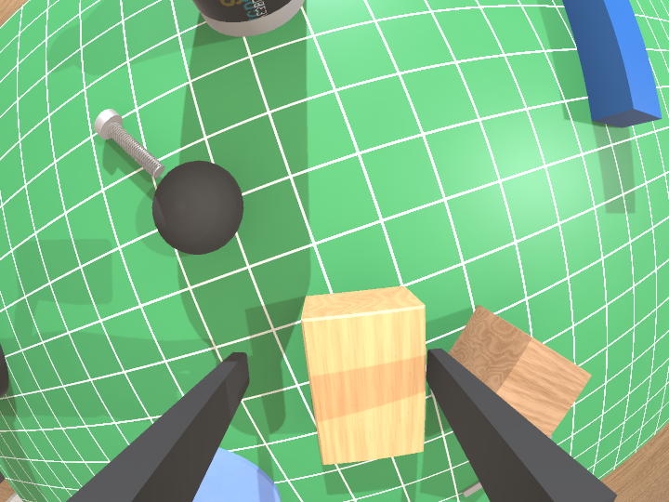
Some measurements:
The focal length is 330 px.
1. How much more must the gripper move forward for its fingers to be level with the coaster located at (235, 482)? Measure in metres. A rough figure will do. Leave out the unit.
0.03
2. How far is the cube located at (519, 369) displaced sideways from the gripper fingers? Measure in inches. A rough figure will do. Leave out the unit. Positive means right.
3
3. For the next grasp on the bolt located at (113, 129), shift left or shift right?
left
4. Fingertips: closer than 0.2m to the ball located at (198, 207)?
Yes.
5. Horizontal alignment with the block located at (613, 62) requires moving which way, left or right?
right
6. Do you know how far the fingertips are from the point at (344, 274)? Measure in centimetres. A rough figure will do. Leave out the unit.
5
